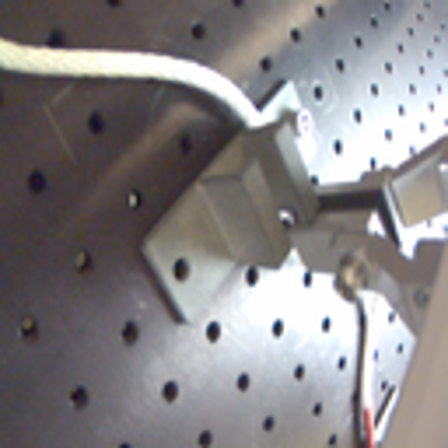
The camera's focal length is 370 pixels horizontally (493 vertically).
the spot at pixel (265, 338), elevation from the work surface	0.0 centimeters
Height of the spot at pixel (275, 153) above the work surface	2.4 centimeters
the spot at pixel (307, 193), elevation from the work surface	2.7 centimeters
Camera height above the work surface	11.6 centimeters
